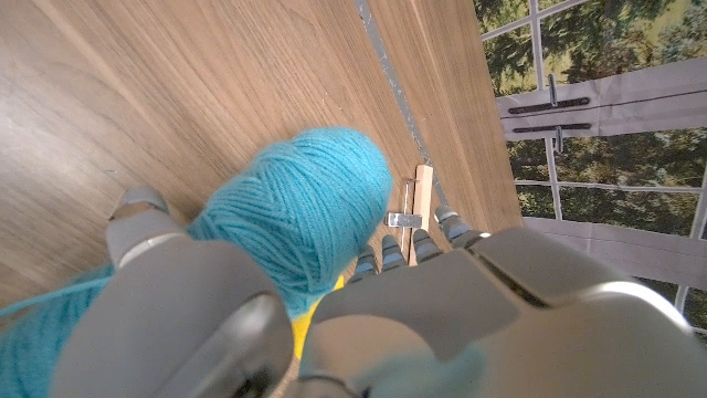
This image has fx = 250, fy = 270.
Work out how far the point at <318, 253> is from the point at <94, 43>. [cm] Tell me briefly.

About 18.8 centimeters apart.

How far do you reckon the point at <159, 80> is from the point at <558, 102>? [cm] Tell me briefly.

roughly 59.4 centimeters

The point at <318, 253> and the point at <450, 203>: which of them is farther from the lens? Tell me briefly.

Looks like the point at <450, 203>.

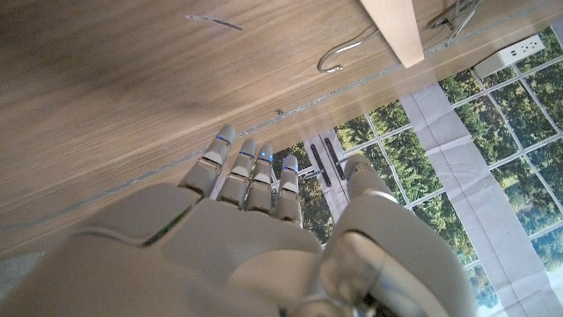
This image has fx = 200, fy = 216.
Work out how far the point at <195, 44> is from the point at <197, 147>. [cm] Tell me briefly.

About 18.8 centimeters apart.

How far do you reckon the point at <296, 130> is from the point at <381, 109>? [cm] Tell me briefly.

roughly 32.5 centimeters

The point at <195, 44> and the point at <296, 130>: which of them is farther from the lens? Tell me briefly.

Looks like the point at <296, 130>.

